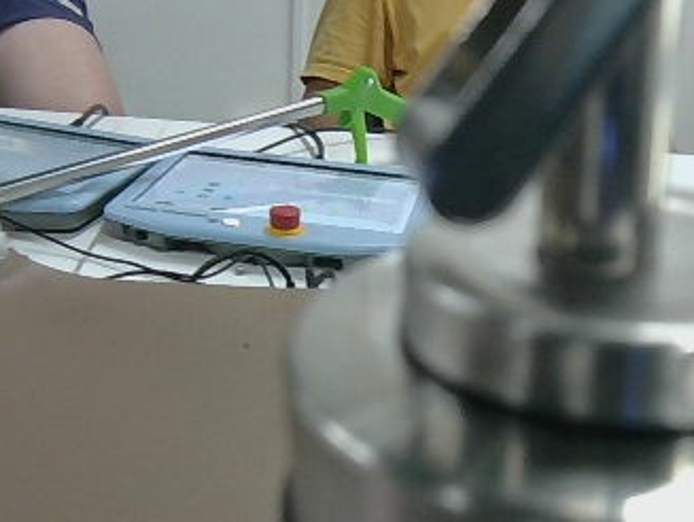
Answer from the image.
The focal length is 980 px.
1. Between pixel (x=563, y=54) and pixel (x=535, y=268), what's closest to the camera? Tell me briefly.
pixel (x=563, y=54)
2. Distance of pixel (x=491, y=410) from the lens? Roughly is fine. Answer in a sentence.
I'd say 198 mm.
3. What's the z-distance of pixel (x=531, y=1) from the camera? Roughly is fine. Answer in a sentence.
It's 166 mm away.
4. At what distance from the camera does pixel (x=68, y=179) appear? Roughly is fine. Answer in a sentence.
Its depth is about 972 mm.
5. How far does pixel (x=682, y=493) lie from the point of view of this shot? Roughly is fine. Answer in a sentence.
It's 178 mm away.
